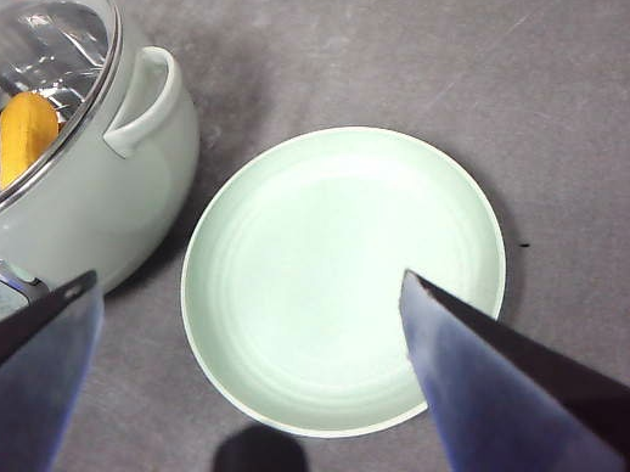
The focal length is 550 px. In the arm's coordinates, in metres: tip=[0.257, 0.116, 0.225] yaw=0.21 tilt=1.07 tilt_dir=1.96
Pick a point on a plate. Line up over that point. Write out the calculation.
Plate: pixel (339, 277)
Spot straight below the gripper: (374, 464)
Gap right in the picture ≈ -0.005 m
Gap up in the picture ≈ 0.105 m
Picture right, in the arm's axes = (cos(yaw), sin(yaw)) = (cos(0.21), sin(0.21)) = (0.978, 0.208)
Picture up, in the arm's axes = (-sin(yaw), cos(yaw)) = (-0.208, 0.978)
Move = gap right × picture right + gap up × picture up = -0.005 × (0.978, 0.208) + 0.105 × (-0.208, 0.978) = (-0.027, 0.102) m
Target = tip + move = (0.257, 0.116) + (-0.027, 0.102) = (0.230, 0.218) m
Distance to move = √((-0.027)² + 0.102²) = 0.106 m
Lined up before the move (within 0.02 m)? 0.106 ≥ 0.02, so no
